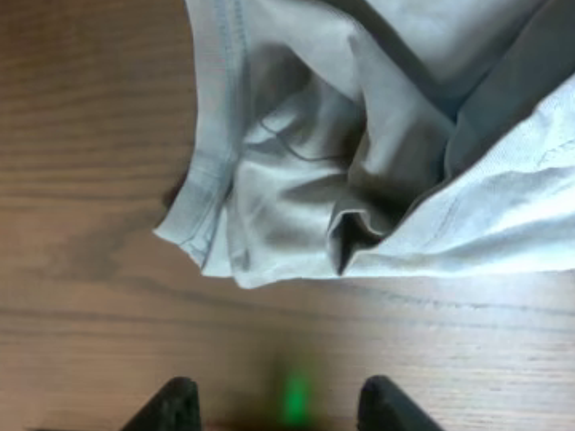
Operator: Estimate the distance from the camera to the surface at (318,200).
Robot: 17.8 centimetres
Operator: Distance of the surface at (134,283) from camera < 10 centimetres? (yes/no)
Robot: no
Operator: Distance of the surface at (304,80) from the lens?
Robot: 16.6 centimetres
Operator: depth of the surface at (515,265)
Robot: 18.8 centimetres
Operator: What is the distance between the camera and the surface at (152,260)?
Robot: 24.6 centimetres
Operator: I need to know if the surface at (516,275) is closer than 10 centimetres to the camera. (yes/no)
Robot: no
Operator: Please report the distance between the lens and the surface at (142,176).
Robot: 21.5 centimetres
